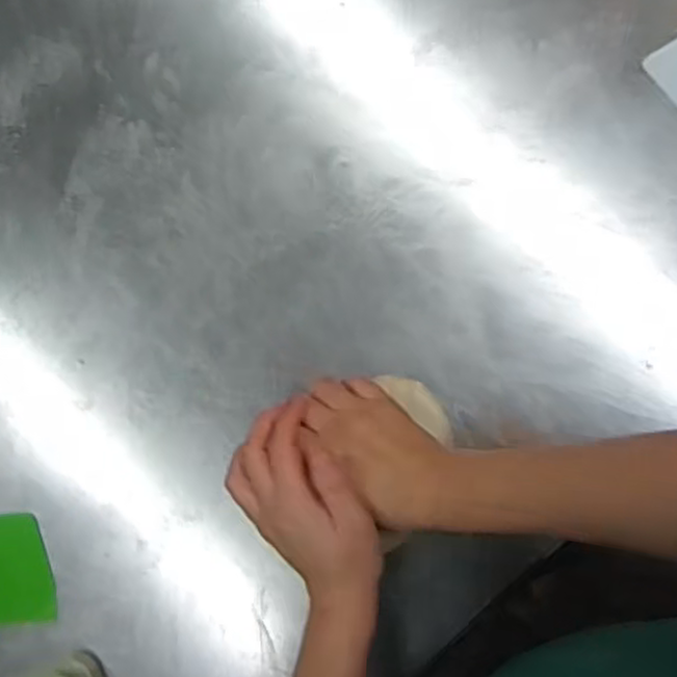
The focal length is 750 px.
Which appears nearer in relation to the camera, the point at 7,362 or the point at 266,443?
the point at 266,443

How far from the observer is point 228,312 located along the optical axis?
605mm

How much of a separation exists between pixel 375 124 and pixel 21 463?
0.401 metres

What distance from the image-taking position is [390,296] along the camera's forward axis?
23.70 inches

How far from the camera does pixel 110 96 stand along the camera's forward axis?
618 millimetres

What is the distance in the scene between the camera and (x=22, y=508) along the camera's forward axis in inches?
23.56

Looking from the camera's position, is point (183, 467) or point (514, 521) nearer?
point (514, 521)

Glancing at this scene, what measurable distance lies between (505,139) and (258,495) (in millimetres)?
339

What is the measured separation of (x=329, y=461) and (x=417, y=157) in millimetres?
269

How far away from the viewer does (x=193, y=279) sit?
1.995ft

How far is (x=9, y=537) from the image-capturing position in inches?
23.22

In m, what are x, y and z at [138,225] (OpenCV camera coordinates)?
(-0.165, -0.093, 0.612)

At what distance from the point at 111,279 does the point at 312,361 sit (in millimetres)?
179

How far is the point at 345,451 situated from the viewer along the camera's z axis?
49.9 centimetres

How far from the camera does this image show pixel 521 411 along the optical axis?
583 millimetres

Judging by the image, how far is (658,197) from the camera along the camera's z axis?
606mm

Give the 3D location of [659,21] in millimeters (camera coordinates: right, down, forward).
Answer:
(239, -237, 606)

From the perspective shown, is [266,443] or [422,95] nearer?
[266,443]

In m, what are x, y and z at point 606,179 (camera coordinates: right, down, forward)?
(0.205, -0.121, 0.610)

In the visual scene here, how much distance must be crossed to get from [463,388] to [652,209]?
0.652ft

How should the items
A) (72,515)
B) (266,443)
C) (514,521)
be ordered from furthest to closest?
(72,515)
(266,443)
(514,521)

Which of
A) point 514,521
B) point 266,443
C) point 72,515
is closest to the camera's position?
point 514,521

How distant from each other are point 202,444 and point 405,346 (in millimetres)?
181
